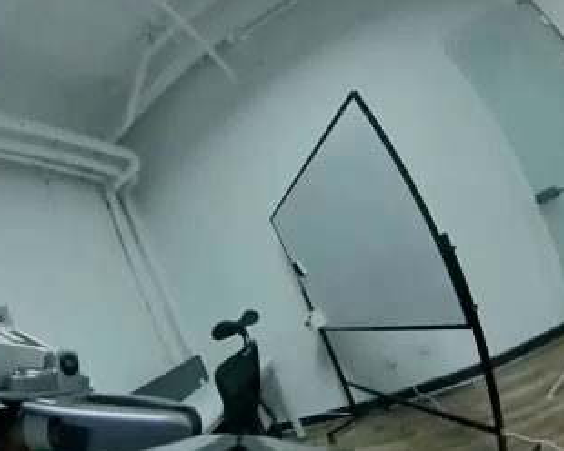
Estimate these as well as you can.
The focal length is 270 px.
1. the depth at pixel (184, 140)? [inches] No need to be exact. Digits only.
83
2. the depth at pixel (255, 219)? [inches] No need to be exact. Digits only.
74
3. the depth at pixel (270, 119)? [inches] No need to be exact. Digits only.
76
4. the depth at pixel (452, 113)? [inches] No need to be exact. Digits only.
67
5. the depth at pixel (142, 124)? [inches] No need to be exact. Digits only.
88
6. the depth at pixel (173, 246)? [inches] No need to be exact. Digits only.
79
